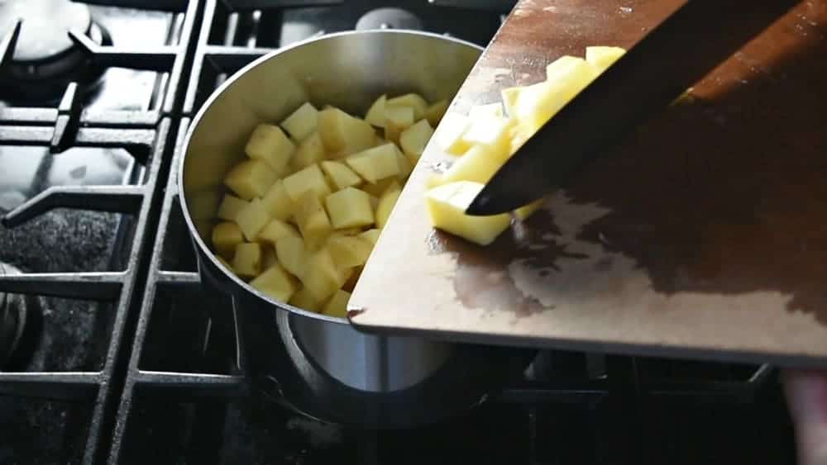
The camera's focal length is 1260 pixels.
> Which one is less deep in the scene, the burner cap seen at (389, 20) or the pot rim?
The pot rim
> Range to the stainless steel saucepan seen at (311, 337)? Use centimeters. A rough figure will do.
64 cm
> How far off is the pot rim seen at (210, 103) from the stainless steel saucepan seen at (311, 337)? Use centimeters. A rough figure will do.
18 cm
> The stainless steel saucepan seen at (311, 337) width? Use centimeters. A rough figure will do.
21 cm
> Quick question, how long is the burner cap seen at (389, 20)? Use centimeters. A rough figure will do.
4 cm
